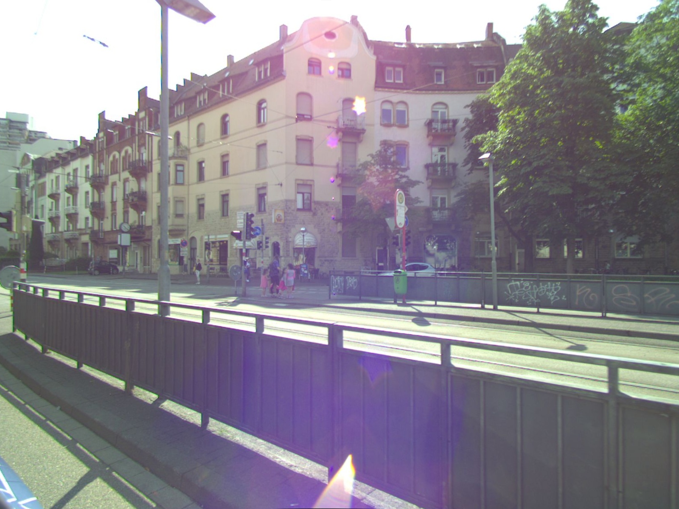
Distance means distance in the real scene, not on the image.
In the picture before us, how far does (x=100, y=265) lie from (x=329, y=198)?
1115 inches

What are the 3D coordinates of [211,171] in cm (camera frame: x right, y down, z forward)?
(-1161, -730, 3810)

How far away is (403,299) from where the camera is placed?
13.2m

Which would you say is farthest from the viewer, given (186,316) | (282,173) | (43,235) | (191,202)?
(43,235)

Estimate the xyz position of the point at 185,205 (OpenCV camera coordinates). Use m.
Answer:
(-14.95, -4.57, 40.62)

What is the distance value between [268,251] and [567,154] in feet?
69.2

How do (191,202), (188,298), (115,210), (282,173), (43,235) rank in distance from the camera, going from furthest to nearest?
(43,235) > (115,210) > (191,202) > (282,173) > (188,298)

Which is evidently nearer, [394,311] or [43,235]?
[394,311]

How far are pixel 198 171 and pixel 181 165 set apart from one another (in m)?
2.18

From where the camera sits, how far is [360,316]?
11.3 meters

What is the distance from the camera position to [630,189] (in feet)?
62.9

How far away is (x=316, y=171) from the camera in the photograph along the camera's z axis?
3276cm

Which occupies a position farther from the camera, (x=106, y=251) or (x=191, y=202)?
(x=106, y=251)

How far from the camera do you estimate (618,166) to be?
17.3 m

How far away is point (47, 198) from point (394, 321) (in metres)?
76.3

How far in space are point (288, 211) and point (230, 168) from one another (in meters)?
8.21

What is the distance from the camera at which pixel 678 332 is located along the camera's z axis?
773 centimetres

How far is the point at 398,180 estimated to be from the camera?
30466mm

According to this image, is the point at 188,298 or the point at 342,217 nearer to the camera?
the point at 188,298

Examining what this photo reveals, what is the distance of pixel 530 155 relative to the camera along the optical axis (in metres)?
18.8

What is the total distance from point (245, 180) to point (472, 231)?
18987 millimetres

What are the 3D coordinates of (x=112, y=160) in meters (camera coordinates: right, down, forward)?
(-28.35, -11.43, 52.02)

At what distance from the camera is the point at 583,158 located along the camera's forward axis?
61.6 feet
